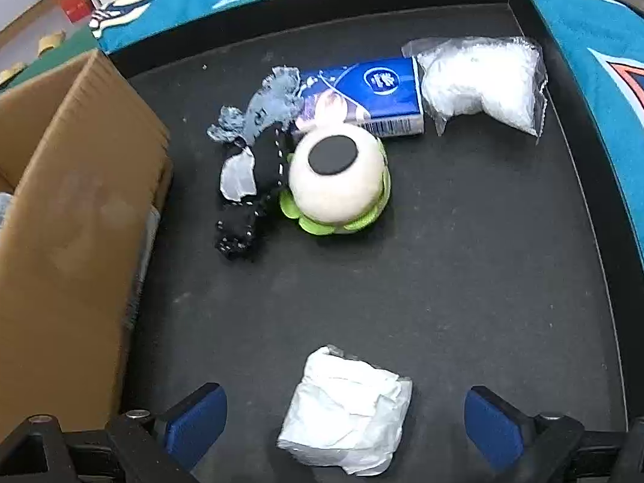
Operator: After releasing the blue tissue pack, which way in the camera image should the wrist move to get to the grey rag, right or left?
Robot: left
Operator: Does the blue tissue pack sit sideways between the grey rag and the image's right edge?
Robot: yes
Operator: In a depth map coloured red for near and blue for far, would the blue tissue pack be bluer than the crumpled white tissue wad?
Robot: yes
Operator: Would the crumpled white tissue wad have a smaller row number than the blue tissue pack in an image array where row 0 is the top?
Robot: no
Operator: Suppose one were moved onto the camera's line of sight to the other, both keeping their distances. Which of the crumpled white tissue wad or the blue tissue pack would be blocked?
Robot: the blue tissue pack
